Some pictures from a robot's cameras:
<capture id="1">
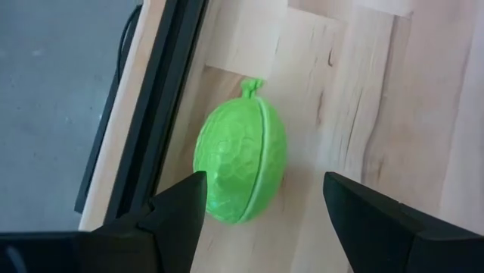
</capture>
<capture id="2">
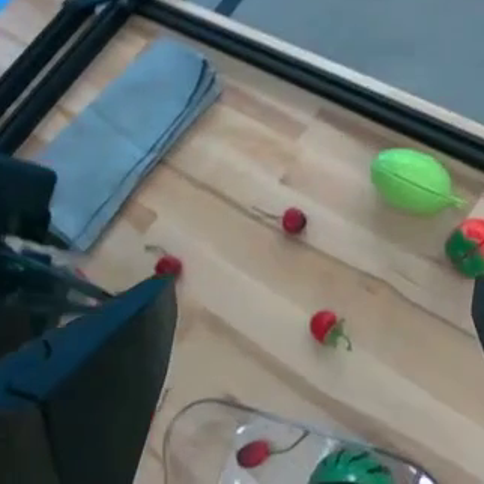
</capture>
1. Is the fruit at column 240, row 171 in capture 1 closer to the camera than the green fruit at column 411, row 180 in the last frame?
yes
